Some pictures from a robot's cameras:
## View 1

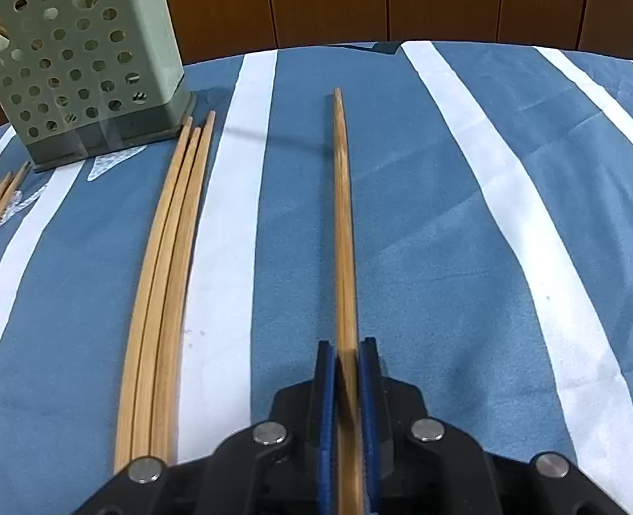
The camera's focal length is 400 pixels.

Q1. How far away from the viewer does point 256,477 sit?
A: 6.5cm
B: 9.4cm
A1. A

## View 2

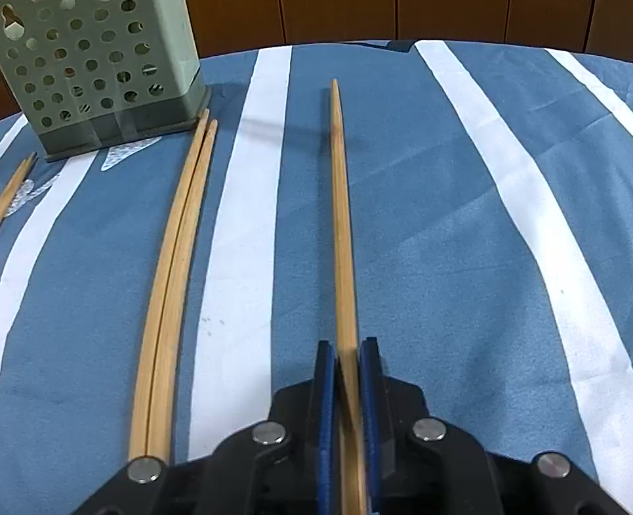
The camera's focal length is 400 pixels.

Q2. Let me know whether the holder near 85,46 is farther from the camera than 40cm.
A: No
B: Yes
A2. A

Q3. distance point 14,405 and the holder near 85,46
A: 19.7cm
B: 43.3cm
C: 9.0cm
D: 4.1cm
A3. A

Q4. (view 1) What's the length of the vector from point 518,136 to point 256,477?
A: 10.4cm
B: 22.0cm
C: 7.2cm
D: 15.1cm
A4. B

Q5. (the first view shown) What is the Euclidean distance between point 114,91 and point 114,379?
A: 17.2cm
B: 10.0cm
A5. A

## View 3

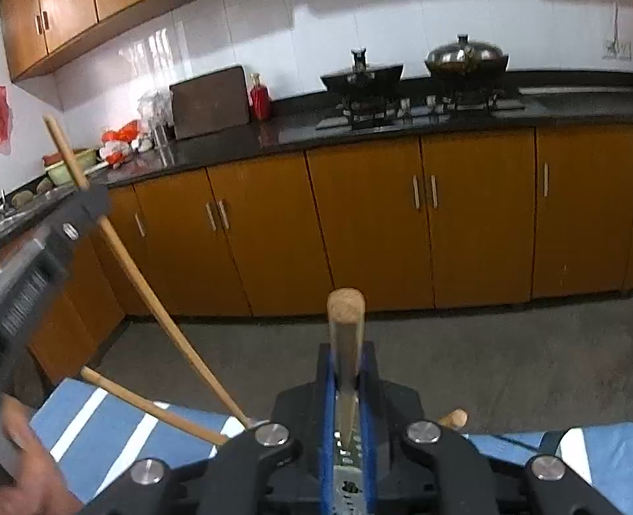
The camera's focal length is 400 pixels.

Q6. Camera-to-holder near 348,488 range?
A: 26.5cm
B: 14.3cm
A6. A

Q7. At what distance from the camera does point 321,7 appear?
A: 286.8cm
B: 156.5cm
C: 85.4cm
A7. B

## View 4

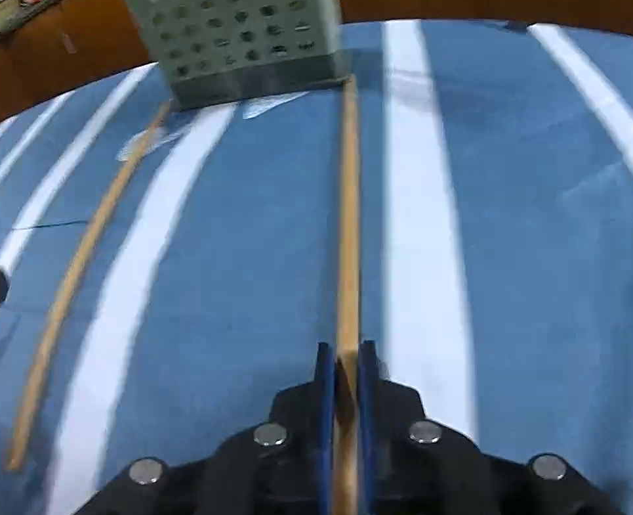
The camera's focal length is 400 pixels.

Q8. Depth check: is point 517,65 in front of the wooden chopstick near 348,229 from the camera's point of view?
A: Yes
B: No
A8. B

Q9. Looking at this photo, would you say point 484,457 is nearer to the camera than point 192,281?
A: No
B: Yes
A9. B

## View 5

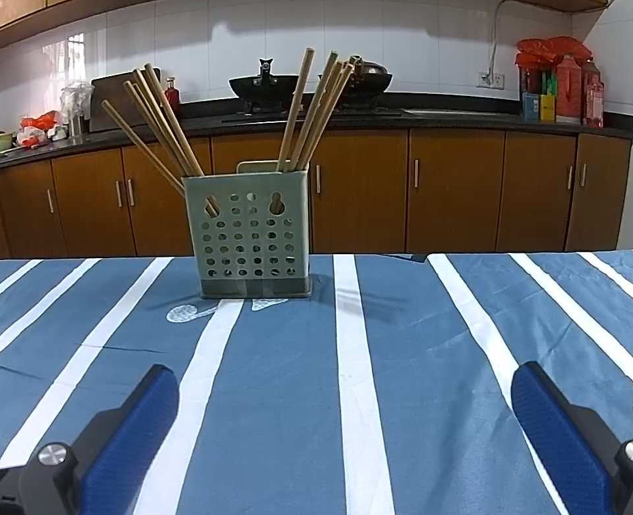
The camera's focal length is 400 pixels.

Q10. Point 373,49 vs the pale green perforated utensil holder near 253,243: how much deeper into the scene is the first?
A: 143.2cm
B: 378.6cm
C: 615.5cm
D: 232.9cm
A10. A

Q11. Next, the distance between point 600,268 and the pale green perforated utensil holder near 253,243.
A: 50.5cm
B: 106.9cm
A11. A

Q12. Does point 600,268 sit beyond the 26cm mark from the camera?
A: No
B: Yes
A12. B

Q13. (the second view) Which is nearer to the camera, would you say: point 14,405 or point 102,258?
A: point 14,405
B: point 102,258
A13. A

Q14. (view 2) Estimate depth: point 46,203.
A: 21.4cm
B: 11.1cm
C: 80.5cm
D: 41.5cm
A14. A

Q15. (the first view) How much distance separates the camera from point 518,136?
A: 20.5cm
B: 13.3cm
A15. A

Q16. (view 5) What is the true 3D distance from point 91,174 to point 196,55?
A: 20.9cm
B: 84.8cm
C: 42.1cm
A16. B

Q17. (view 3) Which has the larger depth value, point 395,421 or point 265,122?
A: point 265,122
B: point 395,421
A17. A

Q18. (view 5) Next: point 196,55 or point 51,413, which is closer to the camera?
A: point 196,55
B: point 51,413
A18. B

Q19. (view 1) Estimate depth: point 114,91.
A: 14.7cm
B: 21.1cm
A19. B

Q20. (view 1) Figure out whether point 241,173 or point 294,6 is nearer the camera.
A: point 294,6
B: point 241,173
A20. B

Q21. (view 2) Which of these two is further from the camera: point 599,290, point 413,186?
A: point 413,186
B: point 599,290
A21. A

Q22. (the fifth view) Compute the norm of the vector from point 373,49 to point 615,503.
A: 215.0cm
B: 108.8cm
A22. A

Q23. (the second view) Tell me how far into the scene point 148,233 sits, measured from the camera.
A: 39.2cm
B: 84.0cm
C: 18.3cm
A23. C

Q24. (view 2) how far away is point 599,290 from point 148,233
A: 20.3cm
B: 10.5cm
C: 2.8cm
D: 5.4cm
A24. A

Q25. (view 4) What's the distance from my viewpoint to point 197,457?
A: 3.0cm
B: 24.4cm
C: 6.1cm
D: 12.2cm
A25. D

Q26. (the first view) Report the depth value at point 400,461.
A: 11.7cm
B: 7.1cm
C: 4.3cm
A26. B

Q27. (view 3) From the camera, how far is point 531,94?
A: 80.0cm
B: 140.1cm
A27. B

